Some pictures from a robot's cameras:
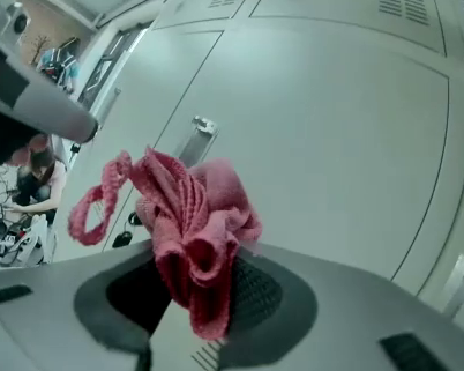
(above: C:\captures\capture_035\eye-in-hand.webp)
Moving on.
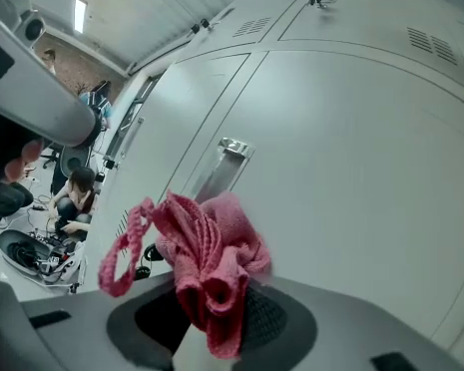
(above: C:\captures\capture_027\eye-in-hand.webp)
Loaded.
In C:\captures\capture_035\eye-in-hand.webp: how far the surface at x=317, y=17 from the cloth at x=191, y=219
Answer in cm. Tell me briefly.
Just about 26.2 centimeters.
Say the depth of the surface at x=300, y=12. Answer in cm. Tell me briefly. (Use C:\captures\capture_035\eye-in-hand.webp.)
The depth is 16.0 centimeters.
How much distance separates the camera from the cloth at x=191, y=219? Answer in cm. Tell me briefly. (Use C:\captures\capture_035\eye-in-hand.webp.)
The cloth at x=191, y=219 sits about 9.3 centimeters away.
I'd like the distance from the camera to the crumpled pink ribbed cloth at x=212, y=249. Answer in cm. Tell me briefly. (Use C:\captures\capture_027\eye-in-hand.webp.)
It's about 9.0 centimeters away.
